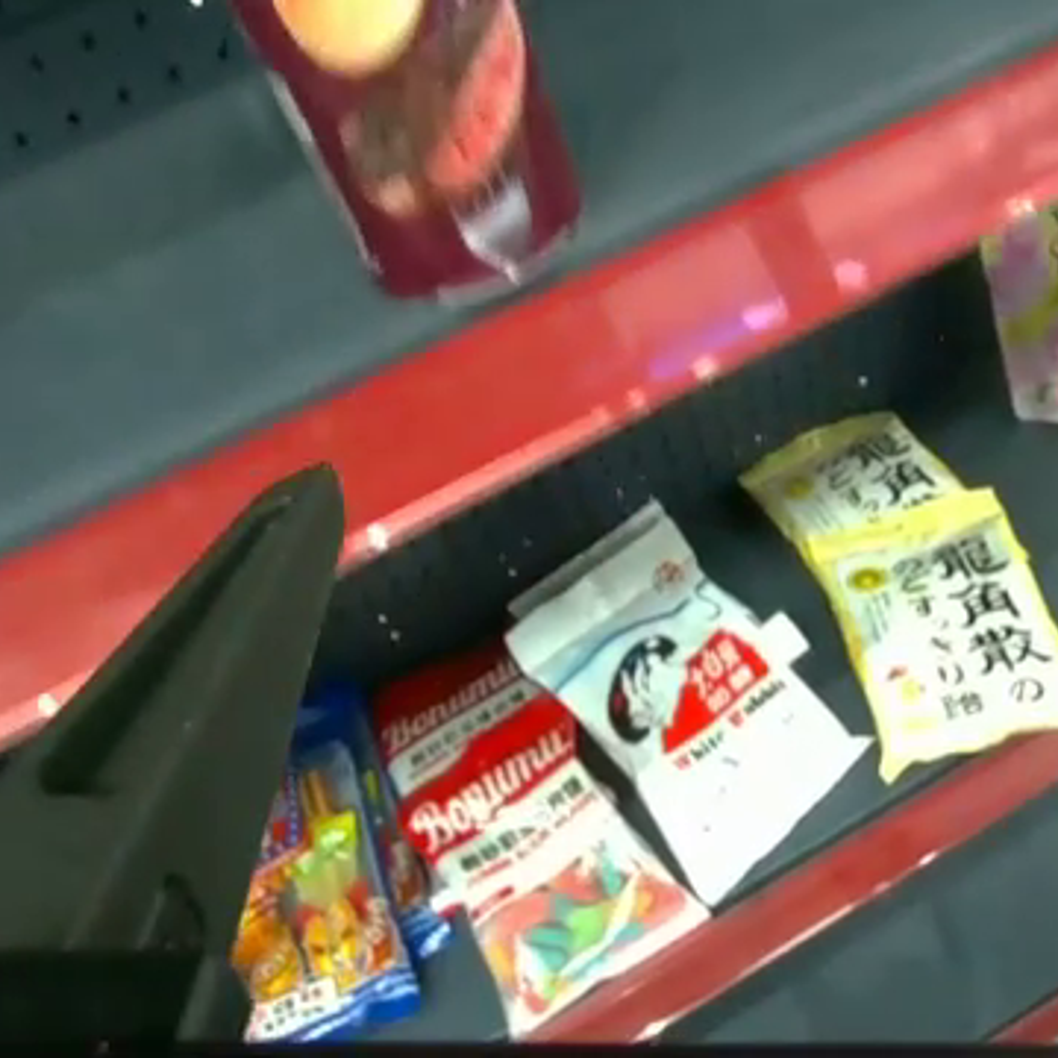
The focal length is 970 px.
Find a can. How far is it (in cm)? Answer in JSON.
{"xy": [404, 74], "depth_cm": 22.1}
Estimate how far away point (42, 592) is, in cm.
24.3
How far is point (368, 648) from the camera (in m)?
0.71
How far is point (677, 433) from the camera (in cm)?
71.8
